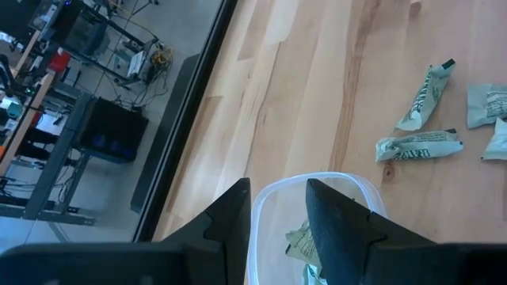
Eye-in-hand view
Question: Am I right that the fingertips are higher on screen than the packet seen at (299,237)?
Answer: Yes.

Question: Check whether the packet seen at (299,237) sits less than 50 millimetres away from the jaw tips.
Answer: No.

